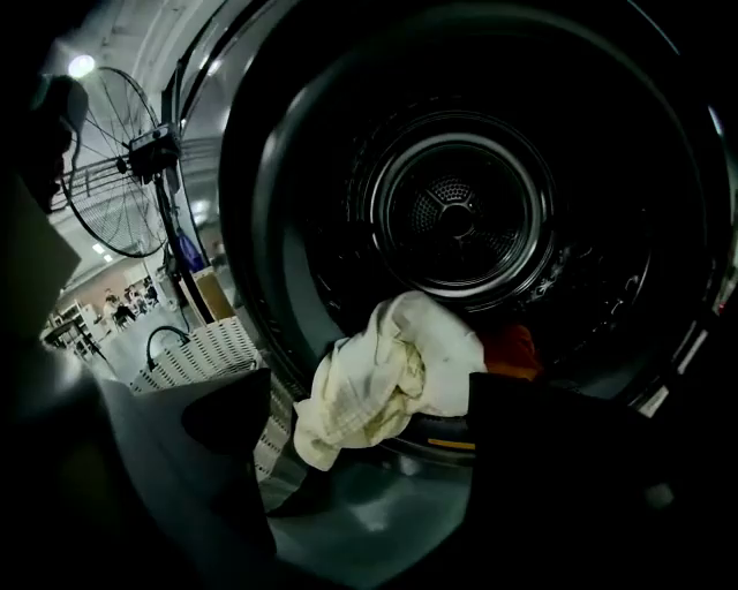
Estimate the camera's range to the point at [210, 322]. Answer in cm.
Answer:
Approx. 55.9cm
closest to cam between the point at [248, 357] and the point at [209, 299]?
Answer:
The point at [248, 357]
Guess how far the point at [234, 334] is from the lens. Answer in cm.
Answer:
Approx. 38.5cm
